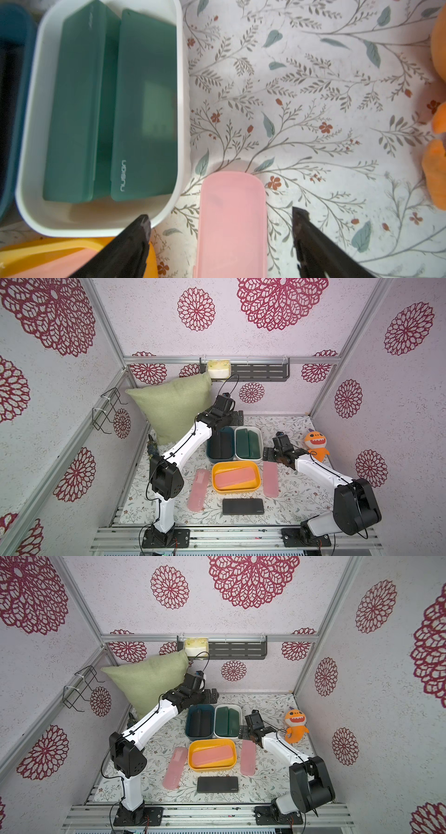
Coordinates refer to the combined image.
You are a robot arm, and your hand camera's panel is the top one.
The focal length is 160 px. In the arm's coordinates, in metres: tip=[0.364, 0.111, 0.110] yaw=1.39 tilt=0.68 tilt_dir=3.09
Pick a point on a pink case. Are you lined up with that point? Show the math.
Pink case: at (232, 231)
Spot straight below the gripper: (229, 199)
Gap right in the image: about 0.001 m
Gap up in the image: about -0.035 m
Image right, in the arm's axes = (cos(yaw), sin(yaw)) = (cos(1.39), sin(1.39)) = (0.180, 0.984)
Image up, in the arm's axes = (-sin(yaw), cos(yaw)) = (-0.984, 0.180)
Move = gap right * image right + gap up * image up = 0.001 * (0.180, 0.984) + (-0.035) * (-0.984, 0.180) = (0.035, -0.005) m
Target = tip + move = (0.364, 0.111) + (0.035, -0.005) = (0.399, 0.106) m
Length of the move = sqrt(0.035^2 + (-0.005)^2) = 0.035 m
Lined up (within 0.02 m)? 0.035 >= 0.02, so no
